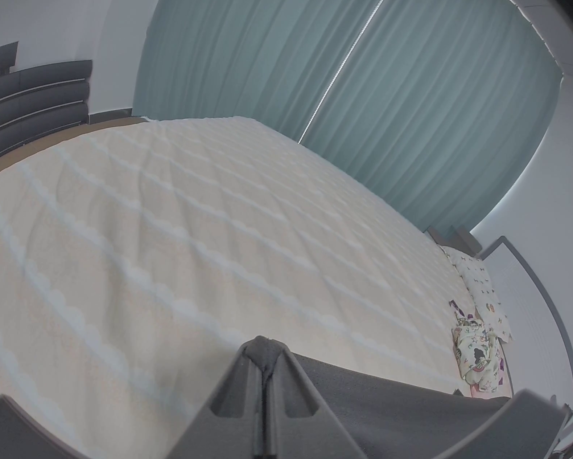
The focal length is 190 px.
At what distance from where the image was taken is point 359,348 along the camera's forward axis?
23.1 cm

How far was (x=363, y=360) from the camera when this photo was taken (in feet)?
0.72

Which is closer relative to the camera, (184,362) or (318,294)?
(184,362)

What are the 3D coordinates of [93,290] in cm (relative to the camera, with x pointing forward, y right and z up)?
(11.4, -17.8, -5.3)

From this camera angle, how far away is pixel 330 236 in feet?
1.35

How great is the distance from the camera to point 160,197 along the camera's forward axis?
0.815 ft

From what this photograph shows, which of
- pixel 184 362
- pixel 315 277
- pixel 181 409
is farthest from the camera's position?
pixel 315 277

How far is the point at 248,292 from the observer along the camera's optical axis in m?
0.21

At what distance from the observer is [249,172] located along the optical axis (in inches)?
17.72

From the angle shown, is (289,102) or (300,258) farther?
(289,102)

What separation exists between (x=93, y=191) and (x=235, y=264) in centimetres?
24.2

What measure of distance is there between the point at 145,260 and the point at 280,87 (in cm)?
147.4

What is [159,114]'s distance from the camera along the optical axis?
1.44m

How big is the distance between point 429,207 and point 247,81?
68.76 inches

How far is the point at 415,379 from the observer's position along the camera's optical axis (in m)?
0.23

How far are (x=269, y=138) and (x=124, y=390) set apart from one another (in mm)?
931

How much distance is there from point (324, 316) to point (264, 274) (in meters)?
0.10

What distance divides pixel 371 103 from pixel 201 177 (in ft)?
4.40

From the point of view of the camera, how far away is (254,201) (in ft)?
1.19

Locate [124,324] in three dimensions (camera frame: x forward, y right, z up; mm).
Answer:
(115, -139, -81)

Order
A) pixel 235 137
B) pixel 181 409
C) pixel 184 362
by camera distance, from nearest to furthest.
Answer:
pixel 181 409
pixel 184 362
pixel 235 137

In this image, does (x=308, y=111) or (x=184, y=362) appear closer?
(x=184, y=362)

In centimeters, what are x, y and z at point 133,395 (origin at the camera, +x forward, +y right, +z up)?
(8.1, -11.4, -12.7)
